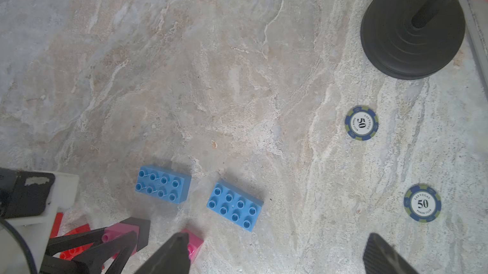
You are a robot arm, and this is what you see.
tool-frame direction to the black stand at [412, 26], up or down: up
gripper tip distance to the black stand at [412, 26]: 27 centimetres
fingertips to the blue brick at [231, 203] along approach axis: 13 centimetres
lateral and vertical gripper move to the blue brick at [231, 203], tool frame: 5 centimetres to the left, then 12 centimetres down
